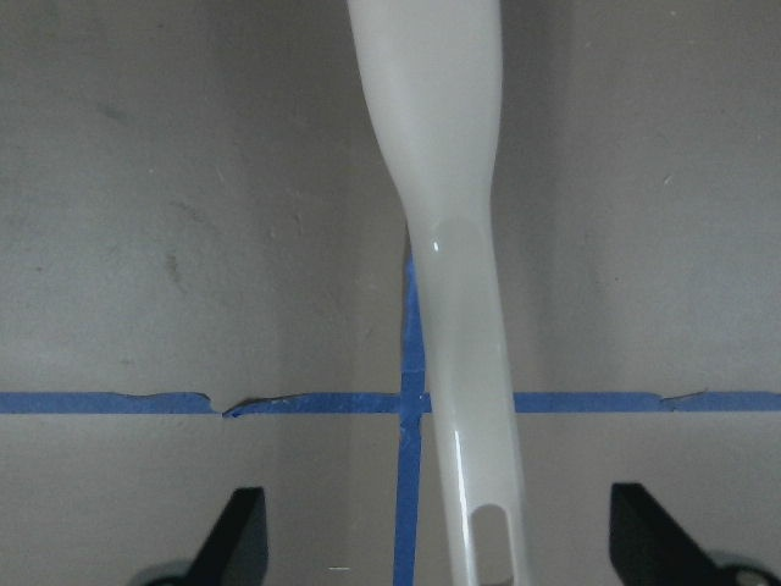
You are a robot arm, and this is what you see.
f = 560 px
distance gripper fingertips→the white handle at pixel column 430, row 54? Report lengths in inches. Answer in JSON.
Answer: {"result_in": 4.8}
